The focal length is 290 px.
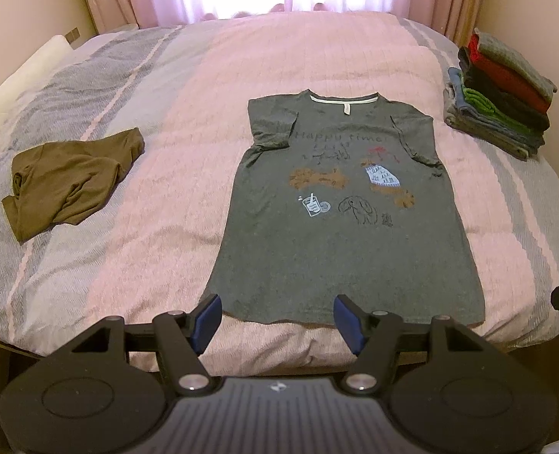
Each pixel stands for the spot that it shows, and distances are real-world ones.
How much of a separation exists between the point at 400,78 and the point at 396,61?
0.333ft

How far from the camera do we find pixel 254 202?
528 mm

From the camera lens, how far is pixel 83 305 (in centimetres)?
42.1

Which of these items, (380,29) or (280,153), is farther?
(380,29)

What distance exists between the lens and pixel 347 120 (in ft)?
2.179

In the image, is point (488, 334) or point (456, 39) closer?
point (488, 334)

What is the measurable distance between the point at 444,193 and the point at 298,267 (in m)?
0.347

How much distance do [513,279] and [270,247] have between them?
18.89 inches

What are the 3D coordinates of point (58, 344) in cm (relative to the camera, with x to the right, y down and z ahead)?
(-41.9, 22.4, 38.1)

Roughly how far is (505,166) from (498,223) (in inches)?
8.49

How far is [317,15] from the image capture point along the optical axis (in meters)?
1.097

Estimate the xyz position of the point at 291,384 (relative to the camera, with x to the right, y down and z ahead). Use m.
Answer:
(0.003, 0.037, 0.059)

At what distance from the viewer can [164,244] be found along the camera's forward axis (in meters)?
0.500

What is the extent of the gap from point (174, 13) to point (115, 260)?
1.907m

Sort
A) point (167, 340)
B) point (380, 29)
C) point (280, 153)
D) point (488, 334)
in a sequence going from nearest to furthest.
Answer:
1. point (167, 340)
2. point (488, 334)
3. point (280, 153)
4. point (380, 29)

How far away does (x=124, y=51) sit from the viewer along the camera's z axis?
0.946m

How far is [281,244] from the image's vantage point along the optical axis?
0.483m

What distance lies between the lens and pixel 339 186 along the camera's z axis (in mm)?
540

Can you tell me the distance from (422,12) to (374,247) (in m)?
2.030

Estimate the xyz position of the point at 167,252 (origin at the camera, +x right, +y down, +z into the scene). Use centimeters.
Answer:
(-20.4, 4.7, 49.0)

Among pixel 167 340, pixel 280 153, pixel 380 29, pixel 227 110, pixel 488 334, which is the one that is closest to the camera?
pixel 167 340

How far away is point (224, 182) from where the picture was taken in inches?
22.32
